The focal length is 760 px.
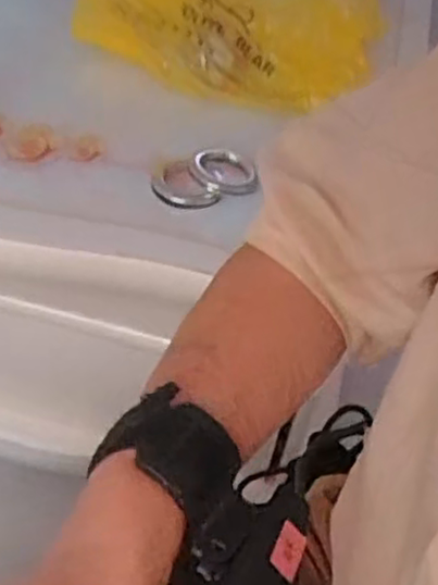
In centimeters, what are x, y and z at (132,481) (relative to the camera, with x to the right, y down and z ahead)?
(-3.1, 6.6, 26.9)

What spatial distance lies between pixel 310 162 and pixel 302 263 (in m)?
0.05

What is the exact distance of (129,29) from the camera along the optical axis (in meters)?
0.71

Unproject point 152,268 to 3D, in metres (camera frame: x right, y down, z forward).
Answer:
(-0.053, -0.020, 0.607)

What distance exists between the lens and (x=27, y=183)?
64.7 centimetres

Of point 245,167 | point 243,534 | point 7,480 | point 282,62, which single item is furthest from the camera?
point 7,480

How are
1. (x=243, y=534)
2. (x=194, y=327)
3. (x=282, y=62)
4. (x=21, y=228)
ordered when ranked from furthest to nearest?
1. (x=282, y=62)
2. (x=21, y=228)
3. (x=194, y=327)
4. (x=243, y=534)

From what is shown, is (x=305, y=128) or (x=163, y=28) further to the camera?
(x=163, y=28)

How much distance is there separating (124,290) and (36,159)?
0.15 meters

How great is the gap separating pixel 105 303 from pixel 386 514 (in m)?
0.38

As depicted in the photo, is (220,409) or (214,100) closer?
(220,409)

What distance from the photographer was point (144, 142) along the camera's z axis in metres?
0.69

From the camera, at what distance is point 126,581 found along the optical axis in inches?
9.83

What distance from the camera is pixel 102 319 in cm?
70.2

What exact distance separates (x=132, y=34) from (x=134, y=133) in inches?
4.08

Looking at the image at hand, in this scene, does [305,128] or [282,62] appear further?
[282,62]

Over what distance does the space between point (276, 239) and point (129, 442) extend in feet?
0.41

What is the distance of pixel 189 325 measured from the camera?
336mm

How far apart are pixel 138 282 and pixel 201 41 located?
0.26 m

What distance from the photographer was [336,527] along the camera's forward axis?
0.44 m

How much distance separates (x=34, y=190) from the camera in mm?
640

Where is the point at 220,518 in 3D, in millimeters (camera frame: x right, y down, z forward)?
(0, 84, 291)

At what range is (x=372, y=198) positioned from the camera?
344 mm
